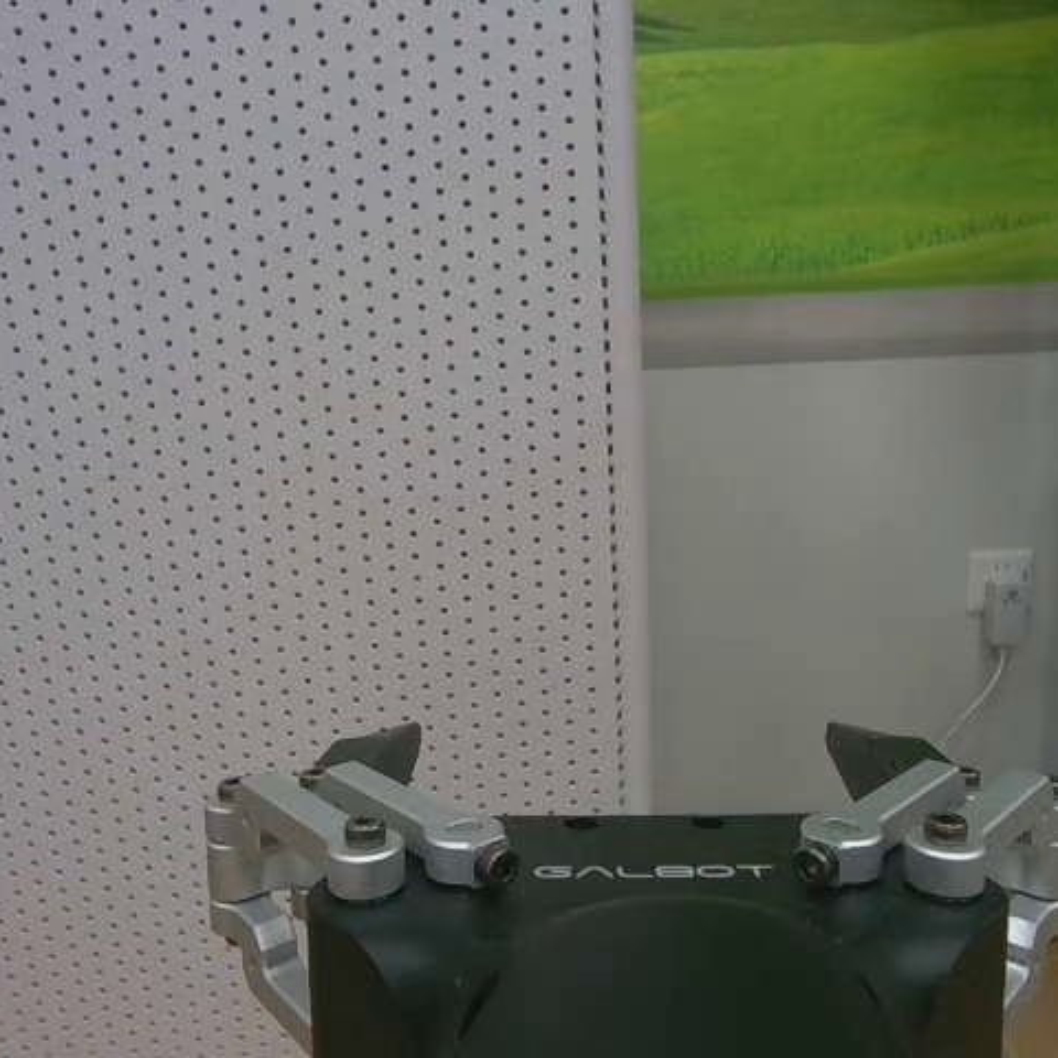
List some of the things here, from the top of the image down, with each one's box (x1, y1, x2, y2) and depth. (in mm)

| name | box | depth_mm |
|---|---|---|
| white wall socket | [965, 549, 1034, 613] | 1156 |
| white power adapter | [983, 580, 1032, 648] | 1139 |

